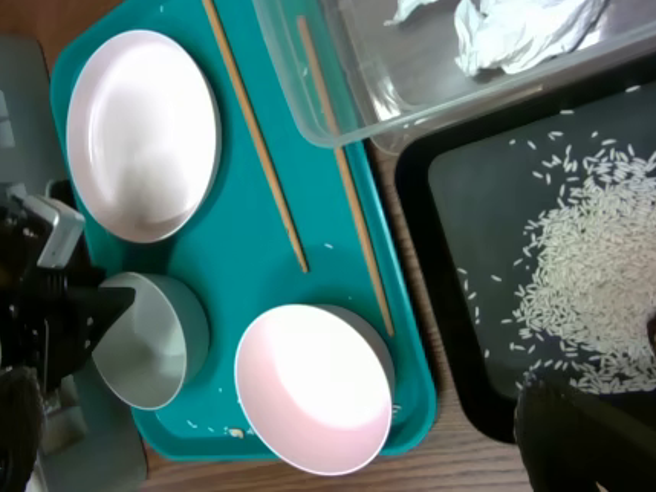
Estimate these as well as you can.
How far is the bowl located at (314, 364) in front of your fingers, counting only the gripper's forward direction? 22.4 cm.
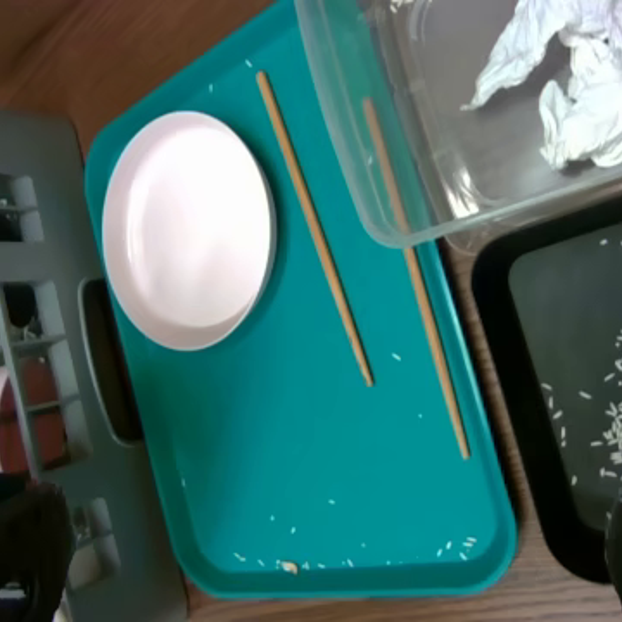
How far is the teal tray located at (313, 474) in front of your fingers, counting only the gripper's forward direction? 25.6 cm.
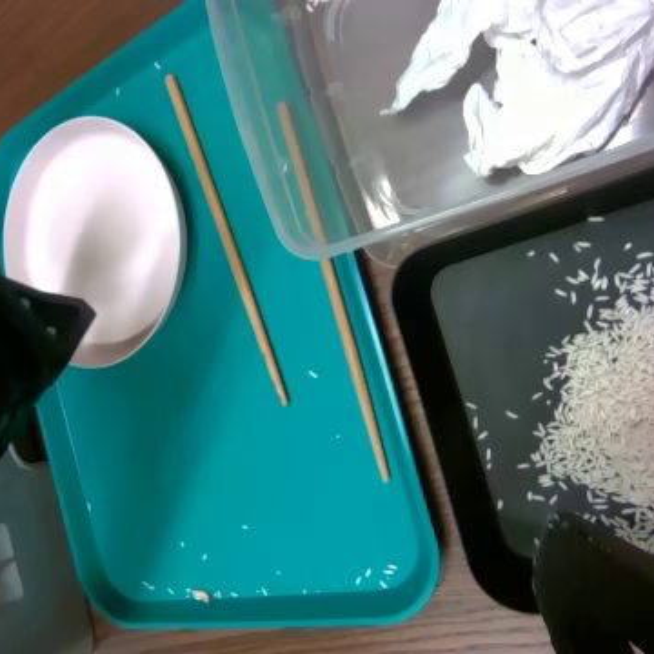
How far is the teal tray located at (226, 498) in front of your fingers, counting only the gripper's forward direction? 25.6 cm.
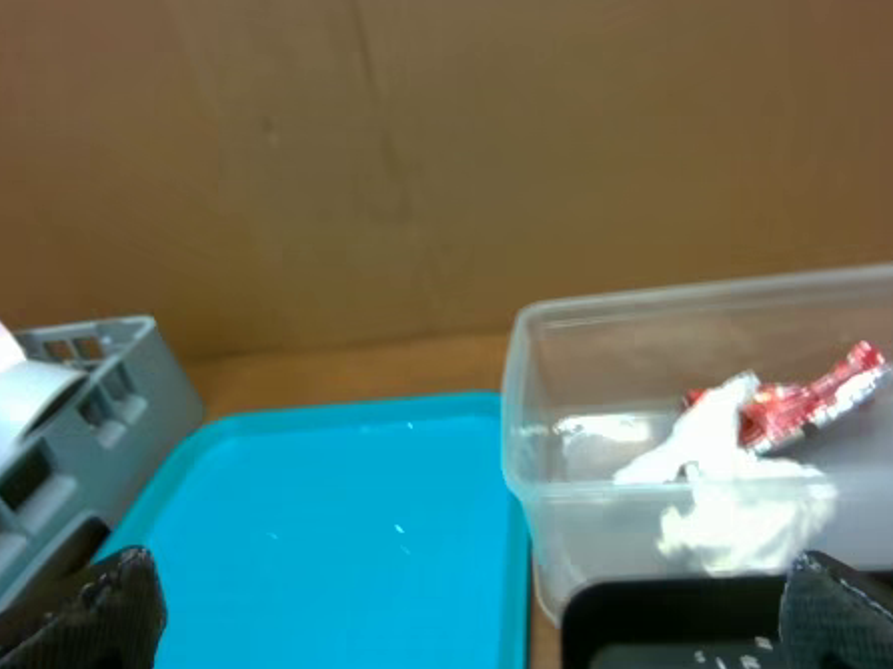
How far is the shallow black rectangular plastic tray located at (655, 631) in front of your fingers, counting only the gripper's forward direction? 17.3 cm.
